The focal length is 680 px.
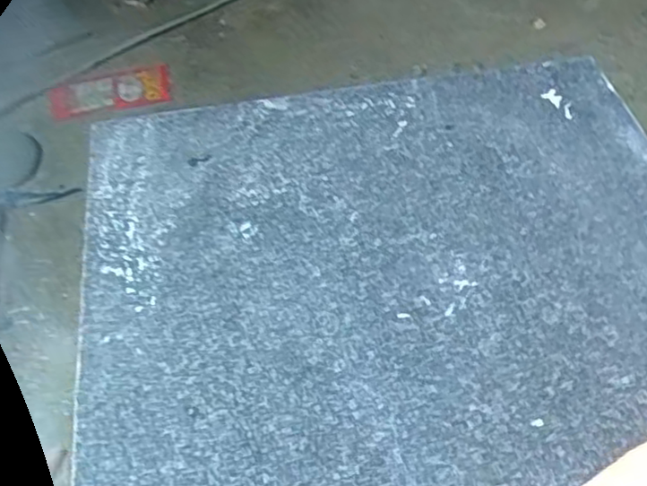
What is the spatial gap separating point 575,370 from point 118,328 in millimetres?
346

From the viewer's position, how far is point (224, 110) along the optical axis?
0.679m

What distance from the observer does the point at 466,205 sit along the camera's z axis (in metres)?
0.599

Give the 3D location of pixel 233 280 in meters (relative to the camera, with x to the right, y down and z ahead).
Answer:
(-0.073, 0.030, 0.558)

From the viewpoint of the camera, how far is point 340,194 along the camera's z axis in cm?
61.5

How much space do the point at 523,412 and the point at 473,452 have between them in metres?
0.049

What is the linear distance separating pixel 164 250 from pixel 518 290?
29.3 cm

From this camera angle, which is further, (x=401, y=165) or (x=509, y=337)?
(x=401, y=165)

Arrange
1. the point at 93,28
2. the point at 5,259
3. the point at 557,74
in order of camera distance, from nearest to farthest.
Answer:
the point at 557,74 → the point at 5,259 → the point at 93,28

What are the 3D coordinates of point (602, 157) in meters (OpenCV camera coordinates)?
(0.258, -0.079, 0.632)

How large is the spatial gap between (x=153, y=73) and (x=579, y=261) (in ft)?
2.610

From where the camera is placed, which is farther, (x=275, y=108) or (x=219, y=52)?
(x=219, y=52)

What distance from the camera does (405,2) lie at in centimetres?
122.9

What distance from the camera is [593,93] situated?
26.87 inches

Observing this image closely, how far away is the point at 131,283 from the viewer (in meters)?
0.556

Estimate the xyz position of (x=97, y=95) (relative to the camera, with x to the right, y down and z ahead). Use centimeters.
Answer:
(-35.8, -23.3, 108.2)

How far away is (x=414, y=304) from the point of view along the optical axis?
54.0 centimetres

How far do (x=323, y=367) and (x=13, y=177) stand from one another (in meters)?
0.647

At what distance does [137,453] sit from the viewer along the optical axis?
1.541 feet

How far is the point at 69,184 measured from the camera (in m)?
0.958

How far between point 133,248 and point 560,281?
353mm

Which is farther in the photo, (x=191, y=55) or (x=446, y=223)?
(x=191, y=55)

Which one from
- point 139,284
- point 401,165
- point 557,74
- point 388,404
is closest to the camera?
point 388,404
